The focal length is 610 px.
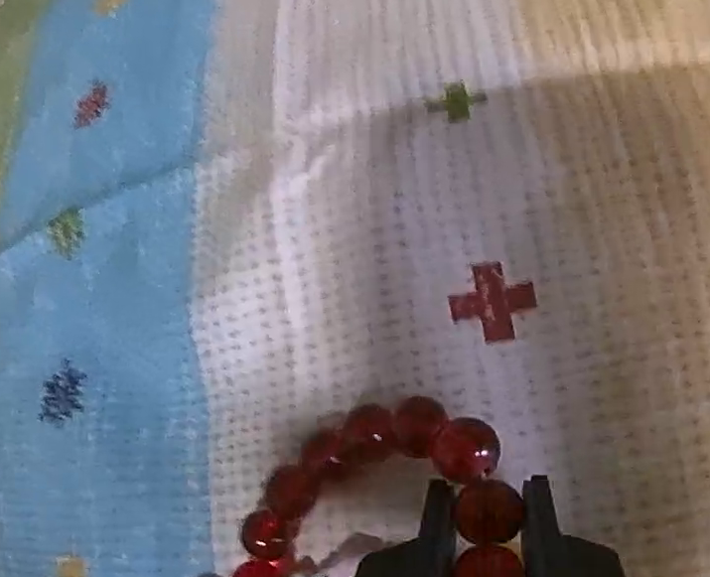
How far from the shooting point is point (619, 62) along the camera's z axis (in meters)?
0.151

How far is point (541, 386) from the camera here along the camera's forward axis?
132 millimetres

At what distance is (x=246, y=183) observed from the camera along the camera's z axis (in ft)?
0.600

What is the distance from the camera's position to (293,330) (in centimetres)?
16.1

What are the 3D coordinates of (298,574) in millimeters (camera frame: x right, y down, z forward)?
(-16, 69, 138)

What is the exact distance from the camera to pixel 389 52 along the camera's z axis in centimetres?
18.0

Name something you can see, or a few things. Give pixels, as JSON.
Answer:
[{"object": "red bead bracelet", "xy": [334, 466]}]

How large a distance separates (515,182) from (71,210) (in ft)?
0.539

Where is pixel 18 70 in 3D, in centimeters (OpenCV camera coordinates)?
(-18.8, -12.0, 28.0)

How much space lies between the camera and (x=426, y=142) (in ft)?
0.537

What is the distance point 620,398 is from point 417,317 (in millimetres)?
52

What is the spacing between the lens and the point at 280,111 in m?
0.187

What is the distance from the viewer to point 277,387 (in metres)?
0.158

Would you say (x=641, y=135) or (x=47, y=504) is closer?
(x=641, y=135)

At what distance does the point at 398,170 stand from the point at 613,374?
78 mm

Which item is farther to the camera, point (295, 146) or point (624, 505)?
point (295, 146)

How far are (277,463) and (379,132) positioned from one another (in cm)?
9.4

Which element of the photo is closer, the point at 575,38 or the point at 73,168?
the point at 575,38
